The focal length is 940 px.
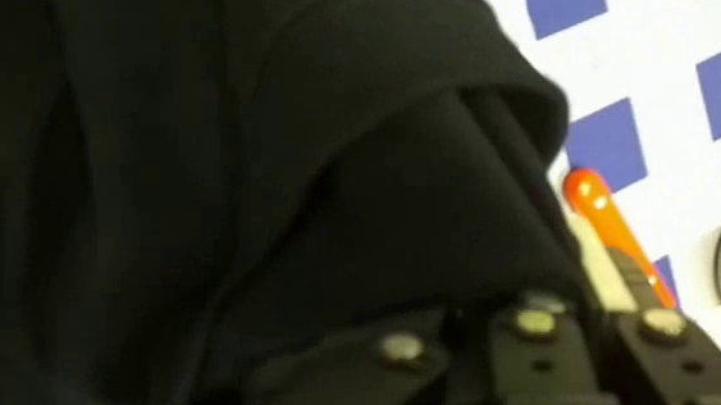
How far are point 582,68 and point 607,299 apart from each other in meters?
0.31

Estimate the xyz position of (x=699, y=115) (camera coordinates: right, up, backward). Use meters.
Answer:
(0.173, 0.044, -0.476)

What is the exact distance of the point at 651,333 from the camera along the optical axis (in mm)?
129

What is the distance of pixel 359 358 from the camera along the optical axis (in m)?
0.12

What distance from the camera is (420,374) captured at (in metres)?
0.12

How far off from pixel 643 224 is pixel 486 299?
33.7 cm

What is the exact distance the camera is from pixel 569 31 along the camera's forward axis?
1.420 ft

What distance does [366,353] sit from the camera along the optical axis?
0.393 ft

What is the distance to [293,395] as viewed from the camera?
0.11m

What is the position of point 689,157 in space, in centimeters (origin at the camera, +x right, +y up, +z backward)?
(16.7, 2.3, -47.6)

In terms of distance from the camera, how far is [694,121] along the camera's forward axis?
476mm

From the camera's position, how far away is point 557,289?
142mm

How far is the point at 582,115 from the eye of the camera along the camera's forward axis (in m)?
0.44

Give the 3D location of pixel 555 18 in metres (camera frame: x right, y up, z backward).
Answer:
(0.089, 0.084, -0.428)
